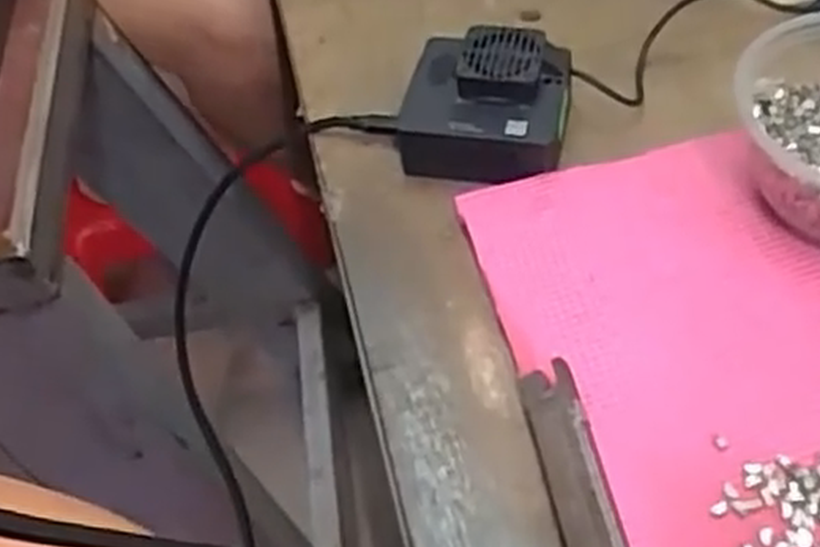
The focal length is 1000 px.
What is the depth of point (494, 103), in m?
0.478
